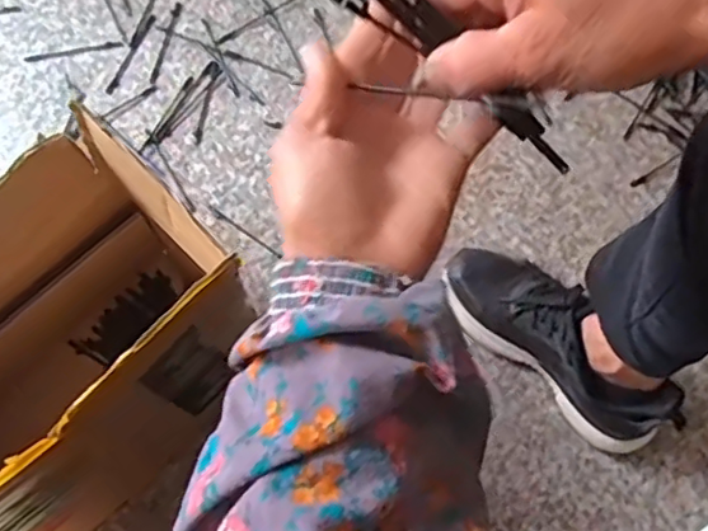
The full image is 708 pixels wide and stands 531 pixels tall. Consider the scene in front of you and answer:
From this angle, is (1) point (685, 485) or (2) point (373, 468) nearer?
(2) point (373, 468)

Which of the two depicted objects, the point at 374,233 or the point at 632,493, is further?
the point at 632,493

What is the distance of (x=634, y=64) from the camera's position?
282mm

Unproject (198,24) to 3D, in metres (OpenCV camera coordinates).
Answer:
(-0.187, -0.291, 0.879)

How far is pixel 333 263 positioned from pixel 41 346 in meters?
0.56

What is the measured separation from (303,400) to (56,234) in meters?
0.38

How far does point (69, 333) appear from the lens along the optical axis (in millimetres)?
739

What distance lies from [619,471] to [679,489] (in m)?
0.06

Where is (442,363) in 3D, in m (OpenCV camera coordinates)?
(0.032, 0.036, 0.267)

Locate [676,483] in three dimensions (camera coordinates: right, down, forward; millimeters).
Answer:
(311, 210, 711)

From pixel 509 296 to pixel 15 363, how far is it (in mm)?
494

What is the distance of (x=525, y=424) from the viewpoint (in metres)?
0.73

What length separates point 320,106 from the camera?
316 mm

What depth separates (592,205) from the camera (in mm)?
804

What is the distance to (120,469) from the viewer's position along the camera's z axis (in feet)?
2.37

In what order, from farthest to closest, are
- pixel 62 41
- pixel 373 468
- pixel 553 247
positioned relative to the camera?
1. pixel 62 41
2. pixel 553 247
3. pixel 373 468

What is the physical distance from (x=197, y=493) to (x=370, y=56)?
0.679ft

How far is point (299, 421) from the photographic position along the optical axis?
26.4cm

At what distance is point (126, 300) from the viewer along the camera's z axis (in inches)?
29.85

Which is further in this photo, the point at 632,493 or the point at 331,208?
the point at 632,493

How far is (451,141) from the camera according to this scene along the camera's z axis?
33.9 cm

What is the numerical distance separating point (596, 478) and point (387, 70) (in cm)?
52.1

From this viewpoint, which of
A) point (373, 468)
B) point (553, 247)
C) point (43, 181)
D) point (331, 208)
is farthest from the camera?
point (553, 247)
